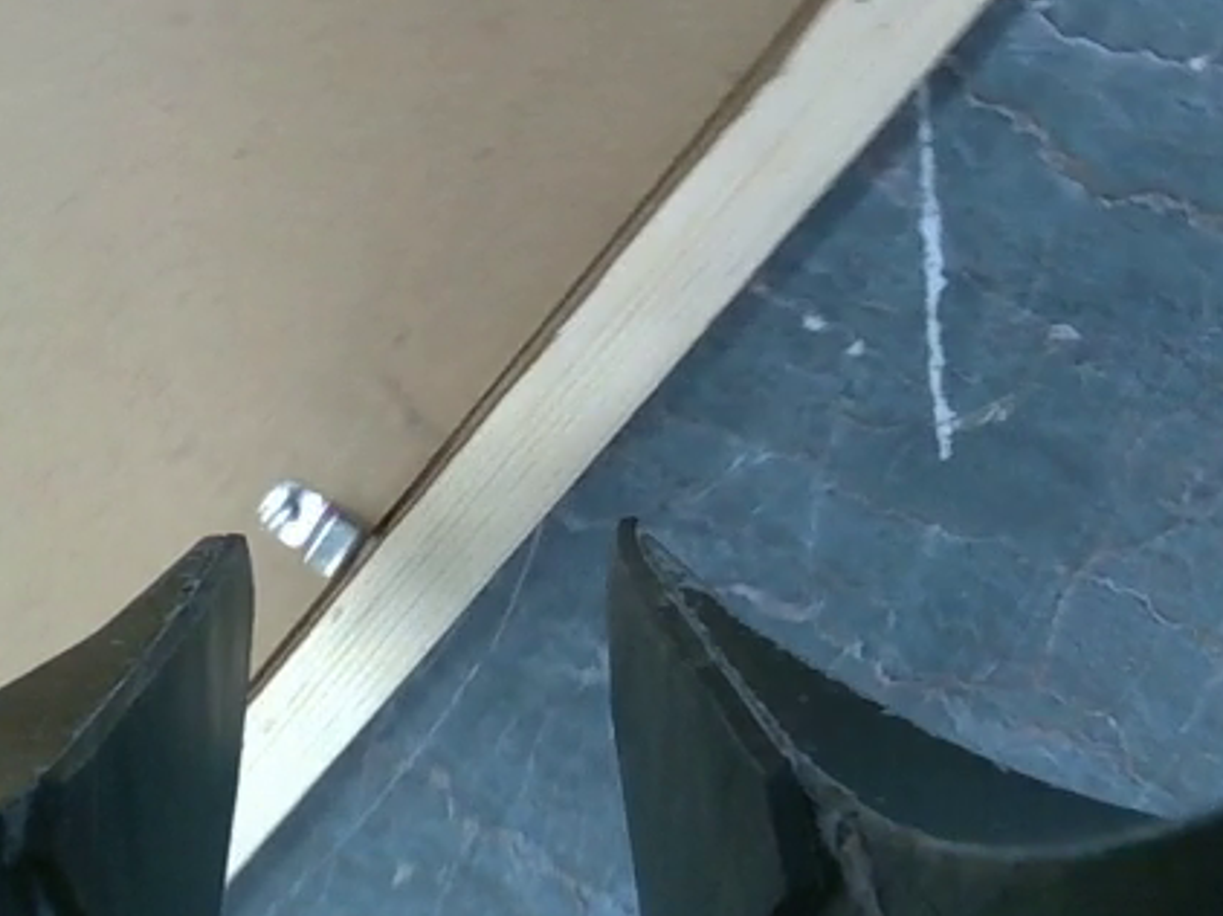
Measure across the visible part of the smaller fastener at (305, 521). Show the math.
Actual size ≈ 1.5 cm
Endpoints: (271, 493), (349, 558)
Size in the image = √((349 - 271)² + (558 - 493)²) = 102 px
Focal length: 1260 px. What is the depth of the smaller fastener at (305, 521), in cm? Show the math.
Distance from the camera = focal length · actual size / size in the image = 1260 · 1.5 / 102 = 18.5 cm
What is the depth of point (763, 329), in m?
0.182
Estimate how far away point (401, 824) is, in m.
0.208
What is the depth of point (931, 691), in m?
0.193
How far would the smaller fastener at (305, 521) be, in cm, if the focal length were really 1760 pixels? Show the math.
Distance from the camera = focal length · actual size / size in the image = 1760 · 1.5 / 102 = 25.9 cm
